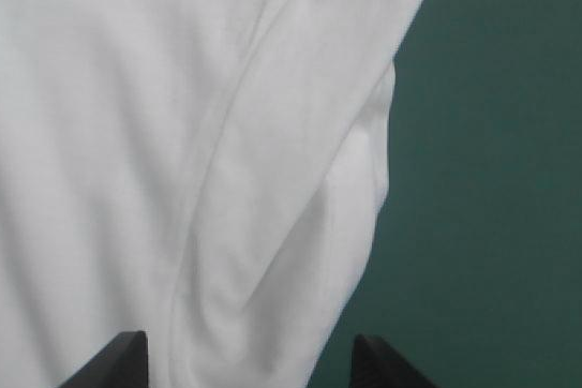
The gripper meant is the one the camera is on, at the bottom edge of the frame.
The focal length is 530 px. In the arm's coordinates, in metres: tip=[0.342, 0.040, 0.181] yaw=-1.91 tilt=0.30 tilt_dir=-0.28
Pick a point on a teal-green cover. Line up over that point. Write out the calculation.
Teal-green cover: at (491, 160)
Where the gripper would land: (250, 294)
Offset right in the picture ≈ 0.098 m
Offset up in the picture ≈ 0.058 m
Picture right, in the arm's axes = (cos(yaw), sin(yaw)) = (cos(-1.91), sin(-1.91)) = (-0.333, -0.943)
Picture up, in the arm's axes = (-sin(yaw), cos(yaw)) = (0.943, -0.333)
Move = offset right × picture right + offset up × picture up = 0.098 × (-0.333, -0.943) + 0.058 × (0.943, -0.333) = (0.022, -0.112) m
Goal = tip + move = (0.342, 0.040) + (0.022, -0.112) = (0.364, -0.072) m
Distance to move = √(0.022² + (-0.112)²) = 0.114 m
Already lined up (within 0.02 m)? 0.114 ≥ 0.02, so no
